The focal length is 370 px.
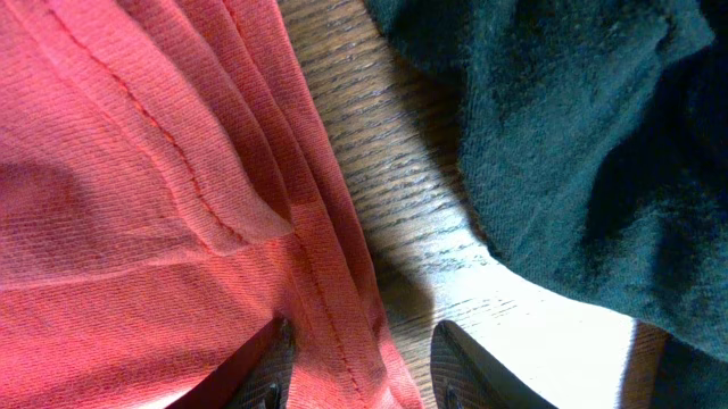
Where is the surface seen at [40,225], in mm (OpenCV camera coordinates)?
(-64, 4, 72)

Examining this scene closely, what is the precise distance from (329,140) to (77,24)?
0.156 ft

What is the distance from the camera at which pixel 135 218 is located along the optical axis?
0.076 meters

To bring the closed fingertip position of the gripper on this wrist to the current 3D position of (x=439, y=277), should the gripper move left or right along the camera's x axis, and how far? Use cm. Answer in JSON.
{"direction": "right", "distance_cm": 2.1}

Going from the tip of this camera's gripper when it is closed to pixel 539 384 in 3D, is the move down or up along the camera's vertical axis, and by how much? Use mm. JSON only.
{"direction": "down", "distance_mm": 21}

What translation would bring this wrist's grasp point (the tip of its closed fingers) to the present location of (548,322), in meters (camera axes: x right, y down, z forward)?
(0.053, -0.001, 0.008)

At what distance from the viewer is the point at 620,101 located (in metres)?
0.075

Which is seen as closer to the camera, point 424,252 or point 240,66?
point 240,66

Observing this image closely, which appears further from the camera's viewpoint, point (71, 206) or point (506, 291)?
point (506, 291)

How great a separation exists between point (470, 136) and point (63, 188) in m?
0.079

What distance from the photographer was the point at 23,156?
70 mm

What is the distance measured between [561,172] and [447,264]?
34 mm

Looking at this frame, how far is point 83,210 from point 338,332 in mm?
61

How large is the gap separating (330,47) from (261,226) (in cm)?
3.9

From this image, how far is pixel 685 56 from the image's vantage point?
72 mm

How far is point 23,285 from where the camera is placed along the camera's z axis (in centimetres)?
7.7

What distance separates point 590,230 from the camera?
8.6 centimetres

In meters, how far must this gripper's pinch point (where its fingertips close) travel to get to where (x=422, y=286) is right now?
0.021

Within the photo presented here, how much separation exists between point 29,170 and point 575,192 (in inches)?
4.43

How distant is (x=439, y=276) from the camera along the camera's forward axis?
95mm

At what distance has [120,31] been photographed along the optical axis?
6.2 centimetres

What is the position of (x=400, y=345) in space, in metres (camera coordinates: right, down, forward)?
(0.011, 0.040, 0.102)

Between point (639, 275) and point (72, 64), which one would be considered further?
point (639, 275)

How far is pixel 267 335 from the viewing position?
0.081 m

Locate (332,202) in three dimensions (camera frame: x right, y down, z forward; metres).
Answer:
(-0.006, 0.000, 0.082)
